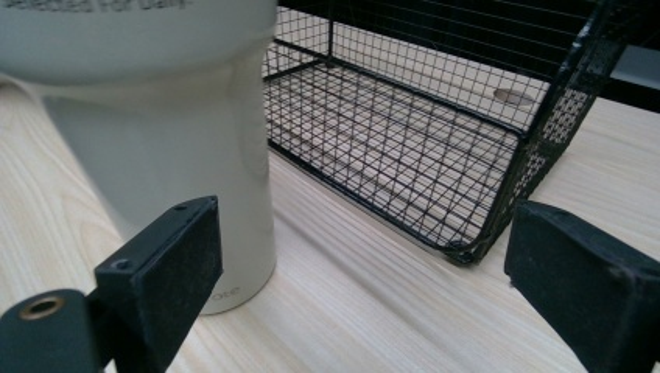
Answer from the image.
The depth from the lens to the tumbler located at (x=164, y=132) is 4.6 inches.
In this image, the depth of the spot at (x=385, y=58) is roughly 20.6 inches.
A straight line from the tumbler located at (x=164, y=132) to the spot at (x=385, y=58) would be 18.4 inches long.
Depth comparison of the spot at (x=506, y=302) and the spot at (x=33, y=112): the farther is the spot at (x=33, y=112).
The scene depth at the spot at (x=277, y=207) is 10.2 inches.
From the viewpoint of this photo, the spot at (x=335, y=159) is 12.1 inches away.
